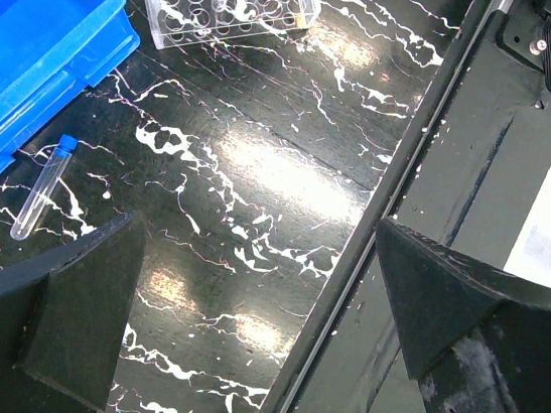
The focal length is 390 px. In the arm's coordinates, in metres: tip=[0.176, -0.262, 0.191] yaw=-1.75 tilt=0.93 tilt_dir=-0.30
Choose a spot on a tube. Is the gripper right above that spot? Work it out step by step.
Tube: at (36, 201)
Spot straight below the gripper: (228, 210)
Offset right in the picture ~ -0.149 m
Offset up in the picture ~ 0.004 m
Picture right, in the arm's axes = (cos(yaw), sin(yaw)) = (cos(-1.75), sin(-1.75)) = (-0.178, -0.984)
Picture up, in the arm's axes = (-sin(yaw), cos(yaw)) = (0.984, -0.178)
Move = offset right * picture right + offset up * picture up = -0.149 * (-0.178, -0.984) + 0.004 * (0.984, -0.178) = (0.030, 0.146) m
Target = tip + move = (0.176, -0.262) + (0.030, 0.146) = (0.206, -0.116) m
Distance to move = sqrt(0.030**2 + 0.146**2) = 0.149 m
Lined up (within 0.02 m)? 0.149 >= 0.02, so no
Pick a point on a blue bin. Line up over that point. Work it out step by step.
Blue bin: at (36, 24)
Spot straight below the gripper: (228, 210)
Offset right in the picture ~ -0.153 m
Offset up in the picture ~ 0.143 m
Picture right, in the arm's axes = (cos(yaw), sin(yaw)) = (cos(-1.75), sin(-1.75)) = (-0.178, -0.984)
Picture up, in the arm's axes = (-sin(yaw), cos(yaw)) = (0.984, -0.178)
Move = offset right * picture right + offset up * picture up = -0.153 * (-0.178, -0.984) + 0.143 * (0.984, -0.178) = (0.168, 0.125) m
Target = tip + move = (0.176, -0.262) + (0.168, 0.125) = (0.344, -0.137) m
Distance to move = sqrt(0.168**2 + 0.125**2) = 0.209 m
Already lined up (within 0.02 m)? 0.209 >= 0.02, so no
